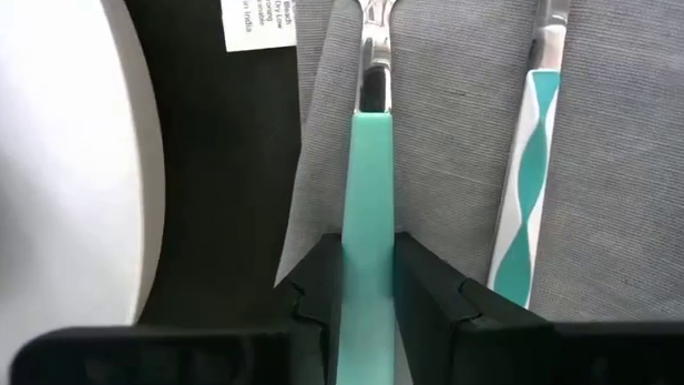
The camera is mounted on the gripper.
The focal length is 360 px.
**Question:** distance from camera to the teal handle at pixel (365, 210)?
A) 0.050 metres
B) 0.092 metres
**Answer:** B

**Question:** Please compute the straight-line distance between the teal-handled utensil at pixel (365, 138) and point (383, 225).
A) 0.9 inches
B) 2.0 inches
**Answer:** A

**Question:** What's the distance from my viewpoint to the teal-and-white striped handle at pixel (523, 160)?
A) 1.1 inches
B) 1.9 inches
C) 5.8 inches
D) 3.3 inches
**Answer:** D

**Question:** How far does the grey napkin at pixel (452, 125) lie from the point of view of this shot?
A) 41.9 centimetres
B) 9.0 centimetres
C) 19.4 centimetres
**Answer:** B

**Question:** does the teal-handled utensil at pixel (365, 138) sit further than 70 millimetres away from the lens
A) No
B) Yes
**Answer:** B

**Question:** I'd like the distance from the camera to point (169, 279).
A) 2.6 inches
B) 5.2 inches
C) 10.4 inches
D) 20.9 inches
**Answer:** B

